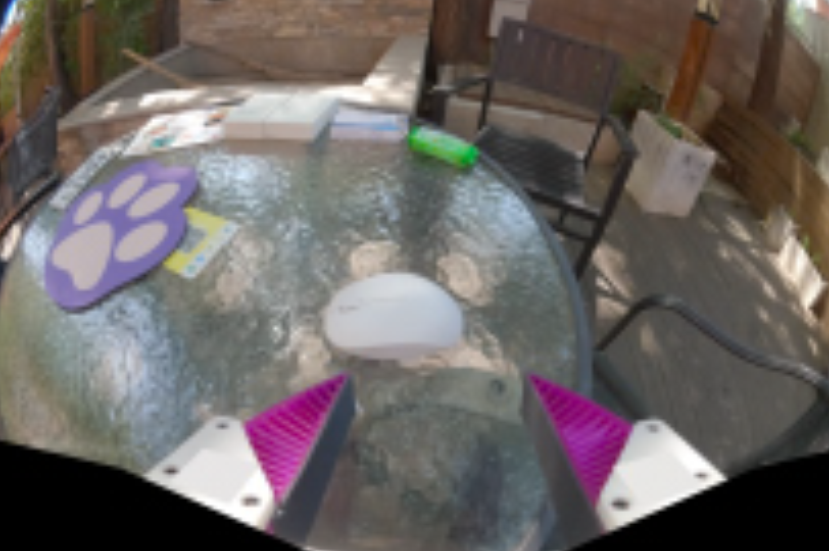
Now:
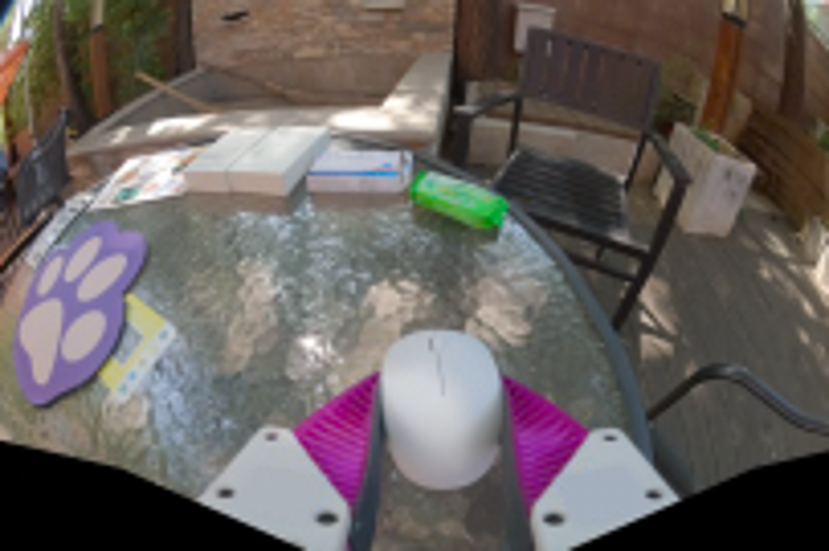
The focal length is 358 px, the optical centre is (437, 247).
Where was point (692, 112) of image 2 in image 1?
[659, 101]
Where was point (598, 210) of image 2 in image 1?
[557, 180]
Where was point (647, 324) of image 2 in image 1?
[603, 287]
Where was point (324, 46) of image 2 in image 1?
[305, 26]
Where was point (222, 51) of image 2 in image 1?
[205, 29]
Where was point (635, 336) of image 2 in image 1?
[591, 295]
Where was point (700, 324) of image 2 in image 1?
[656, 293]
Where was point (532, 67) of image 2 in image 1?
[504, 52]
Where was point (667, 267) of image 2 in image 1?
[624, 240]
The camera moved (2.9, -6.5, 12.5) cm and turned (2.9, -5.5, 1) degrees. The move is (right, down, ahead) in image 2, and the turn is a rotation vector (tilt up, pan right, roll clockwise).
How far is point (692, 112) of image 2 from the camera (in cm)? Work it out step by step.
Match in image 1: (659, 101)
Lens distortion: too large to triangulate
Depth by eye ≈ 243.1 cm
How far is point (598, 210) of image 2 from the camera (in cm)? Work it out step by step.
Match in image 1: (557, 180)
Lens distortion: too large to triangulate
Depth by eye ≈ 93.7 cm
